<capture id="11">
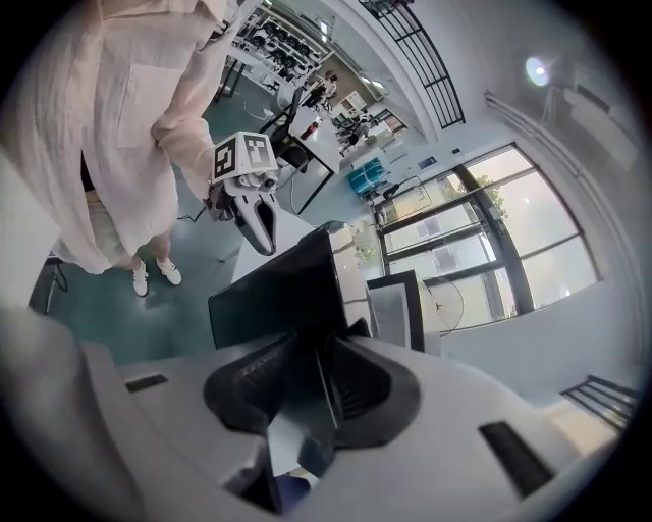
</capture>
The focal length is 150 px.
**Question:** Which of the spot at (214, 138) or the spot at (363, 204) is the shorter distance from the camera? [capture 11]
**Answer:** the spot at (214, 138)

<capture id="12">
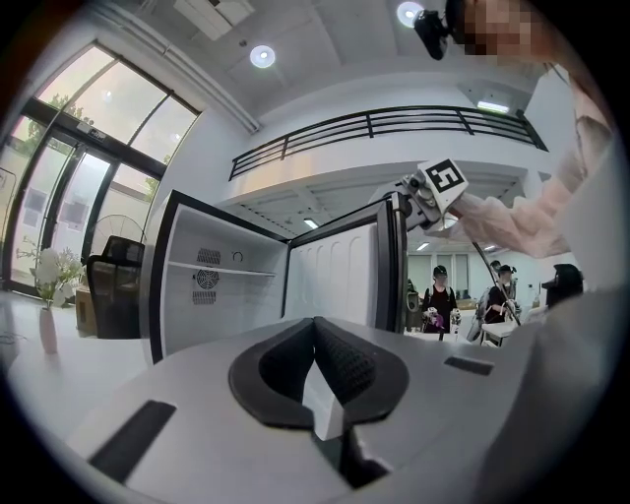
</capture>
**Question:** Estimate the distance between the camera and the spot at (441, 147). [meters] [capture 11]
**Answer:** 2.86 m

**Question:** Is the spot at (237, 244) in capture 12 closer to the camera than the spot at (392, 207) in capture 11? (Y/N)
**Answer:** Y

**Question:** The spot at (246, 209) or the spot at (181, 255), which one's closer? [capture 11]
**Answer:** the spot at (246, 209)

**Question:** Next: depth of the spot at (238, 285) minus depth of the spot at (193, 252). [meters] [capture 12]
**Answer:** 0.14 m

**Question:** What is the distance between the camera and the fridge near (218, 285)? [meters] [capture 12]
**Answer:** 0.49 m

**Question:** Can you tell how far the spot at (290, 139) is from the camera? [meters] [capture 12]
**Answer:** 2.49 m

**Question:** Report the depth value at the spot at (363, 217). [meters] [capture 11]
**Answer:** 3.44 m

